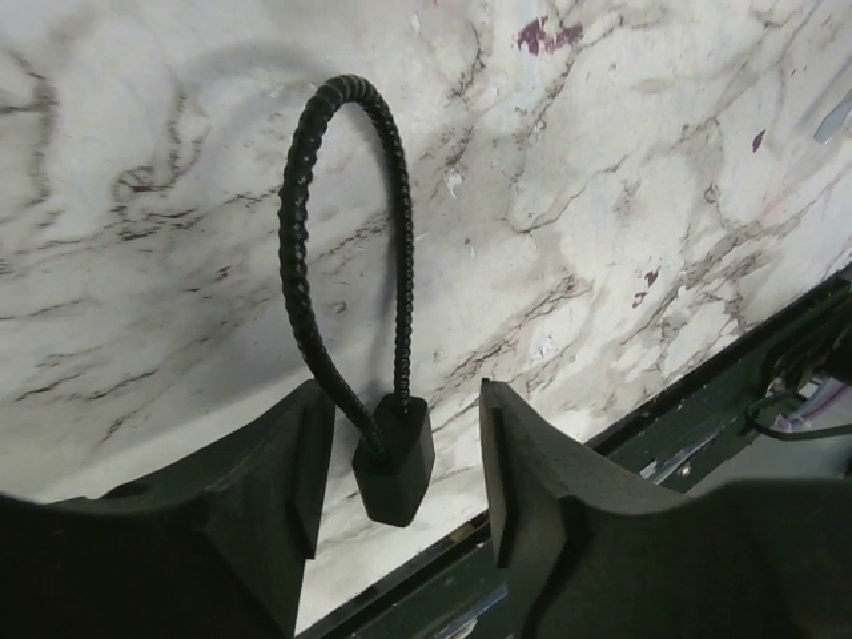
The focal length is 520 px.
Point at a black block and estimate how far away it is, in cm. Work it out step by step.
Pixel: (394, 485)
Edge pixels: (378, 521), (405, 414)
Size in the image = sqrt((405 - 378)^2 + (521 - 414)^2) = 110 px
Physical size: about 3.6 cm
Depth = focal length * physical size / size in the image = 520 * 3.6 / 110 = 17.0 cm
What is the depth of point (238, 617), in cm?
7.6
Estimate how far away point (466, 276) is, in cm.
18.1
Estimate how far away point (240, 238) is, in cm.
13.2
